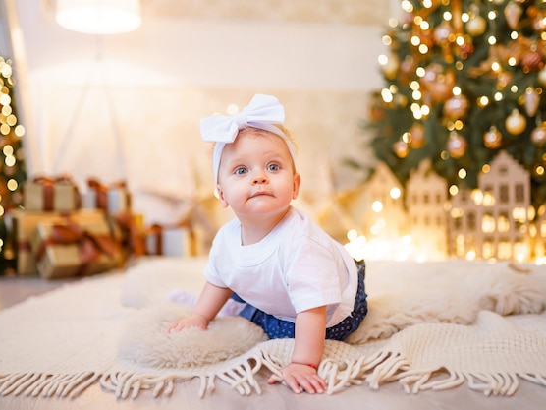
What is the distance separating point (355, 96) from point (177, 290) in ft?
7.65

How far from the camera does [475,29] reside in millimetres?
2424

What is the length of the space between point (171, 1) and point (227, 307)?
2.55 m

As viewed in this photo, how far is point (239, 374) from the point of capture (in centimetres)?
98

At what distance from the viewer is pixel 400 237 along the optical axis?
8.89 ft

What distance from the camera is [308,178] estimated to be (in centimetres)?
329

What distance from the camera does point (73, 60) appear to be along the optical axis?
10.8 feet

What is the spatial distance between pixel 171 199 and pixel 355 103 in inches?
48.7

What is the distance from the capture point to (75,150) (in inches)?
124

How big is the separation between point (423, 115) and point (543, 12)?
64cm

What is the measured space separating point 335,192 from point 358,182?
6.3 inches

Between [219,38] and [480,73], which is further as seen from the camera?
[219,38]

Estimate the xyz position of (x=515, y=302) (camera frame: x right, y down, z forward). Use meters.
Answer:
(0.55, 0.22, 1.31)

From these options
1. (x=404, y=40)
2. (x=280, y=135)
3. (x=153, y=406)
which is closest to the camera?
(x=153, y=406)

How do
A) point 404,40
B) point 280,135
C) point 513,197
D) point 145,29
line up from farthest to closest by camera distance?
point 145,29, point 404,40, point 513,197, point 280,135

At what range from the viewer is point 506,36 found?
2.40 metres

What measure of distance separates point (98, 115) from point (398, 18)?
1.88 m

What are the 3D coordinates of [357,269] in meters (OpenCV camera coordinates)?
(0.18, 0.14, 1.21)

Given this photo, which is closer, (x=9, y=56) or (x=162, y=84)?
(x=9, y=56)

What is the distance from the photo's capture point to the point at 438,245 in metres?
2.59

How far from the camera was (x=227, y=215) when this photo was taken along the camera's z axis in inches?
124

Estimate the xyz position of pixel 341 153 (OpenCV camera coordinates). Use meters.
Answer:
(0.40, -0.30, 3.37)

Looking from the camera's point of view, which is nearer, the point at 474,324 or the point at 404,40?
the point at 474,324
